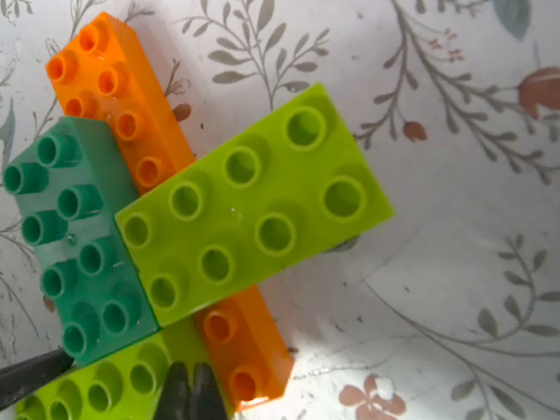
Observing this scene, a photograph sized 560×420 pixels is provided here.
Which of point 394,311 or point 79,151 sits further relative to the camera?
point 394,311

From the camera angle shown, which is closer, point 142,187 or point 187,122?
point 142,187

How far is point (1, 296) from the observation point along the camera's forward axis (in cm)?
15.9

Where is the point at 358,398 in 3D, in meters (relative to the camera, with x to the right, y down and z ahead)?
(0.022, 0.054, 0.132)

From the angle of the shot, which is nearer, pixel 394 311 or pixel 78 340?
pixel 78 340

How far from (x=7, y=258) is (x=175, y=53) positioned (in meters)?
0.120

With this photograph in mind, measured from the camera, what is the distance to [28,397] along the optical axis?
0.110 metres

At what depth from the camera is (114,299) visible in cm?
9.6

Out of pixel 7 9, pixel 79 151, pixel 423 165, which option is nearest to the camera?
pixel 79 151

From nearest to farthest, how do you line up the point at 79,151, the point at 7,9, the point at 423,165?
the point at 79,151 < the point at 423,165 < the point at 7,9

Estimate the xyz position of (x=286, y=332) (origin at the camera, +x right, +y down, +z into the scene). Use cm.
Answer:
(0.0, 3.7, 13.4)

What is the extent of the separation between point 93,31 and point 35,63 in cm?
5.9

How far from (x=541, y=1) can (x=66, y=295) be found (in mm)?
148

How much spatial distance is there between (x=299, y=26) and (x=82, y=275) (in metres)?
0.099

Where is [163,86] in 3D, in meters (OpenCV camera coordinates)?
(-0.044, -0.044, 0.134)

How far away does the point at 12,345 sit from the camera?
16.0 cm

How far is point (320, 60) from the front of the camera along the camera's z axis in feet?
0.405

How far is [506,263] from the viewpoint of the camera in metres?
0.121

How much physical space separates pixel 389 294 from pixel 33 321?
0.483 ft

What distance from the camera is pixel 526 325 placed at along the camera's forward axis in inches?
4.79

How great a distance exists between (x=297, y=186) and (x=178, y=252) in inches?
1.29

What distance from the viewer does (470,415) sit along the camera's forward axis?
12.7 centimetres

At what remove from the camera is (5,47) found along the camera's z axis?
0.480ft
